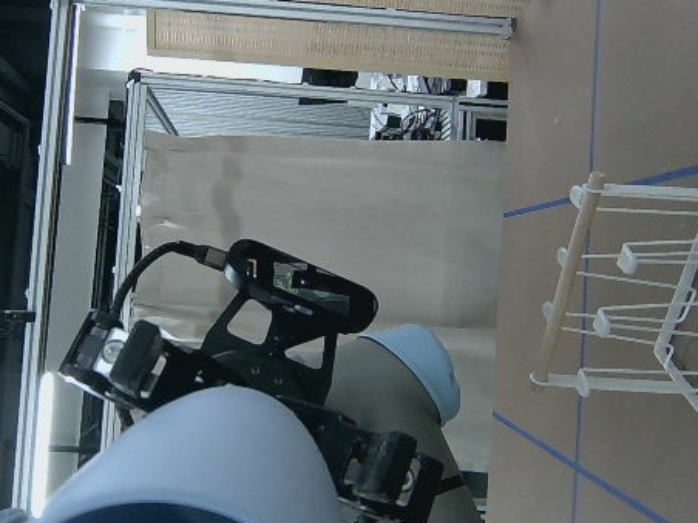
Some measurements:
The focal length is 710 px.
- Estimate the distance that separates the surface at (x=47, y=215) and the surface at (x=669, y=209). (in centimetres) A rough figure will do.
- 119 cm.
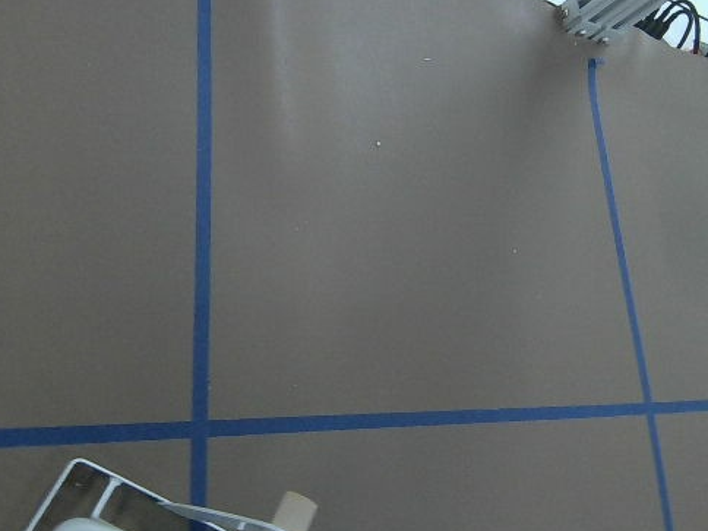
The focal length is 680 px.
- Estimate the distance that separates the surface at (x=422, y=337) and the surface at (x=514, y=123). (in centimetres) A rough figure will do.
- 23 cm.
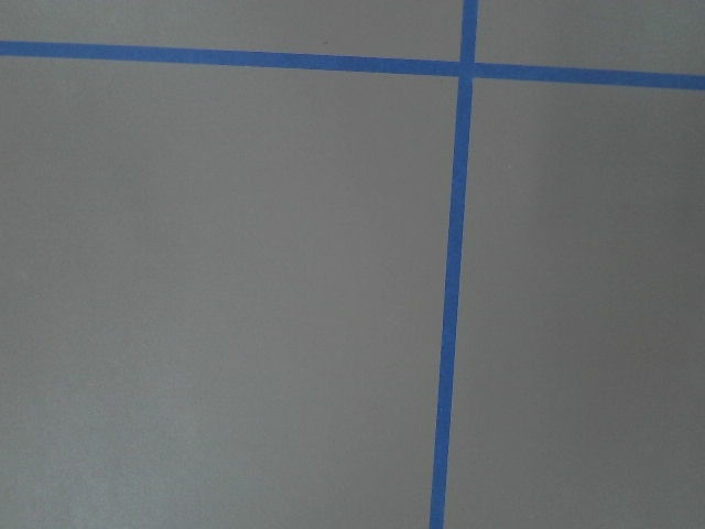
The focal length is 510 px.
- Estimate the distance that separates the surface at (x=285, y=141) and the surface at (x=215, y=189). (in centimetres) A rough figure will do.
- 6 cm.
